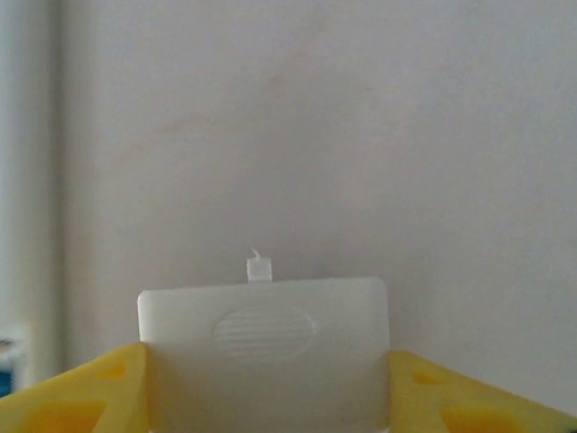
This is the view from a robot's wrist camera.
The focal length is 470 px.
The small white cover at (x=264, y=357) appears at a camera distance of 94 millimetres.
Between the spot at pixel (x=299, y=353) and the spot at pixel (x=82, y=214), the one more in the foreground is the spot at pixel (x=299, y=353).
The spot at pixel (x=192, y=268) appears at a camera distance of 118 millimetres.
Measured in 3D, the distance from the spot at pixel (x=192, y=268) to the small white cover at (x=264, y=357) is 35 millimetres.
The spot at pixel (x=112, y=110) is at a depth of 110 millimetres.
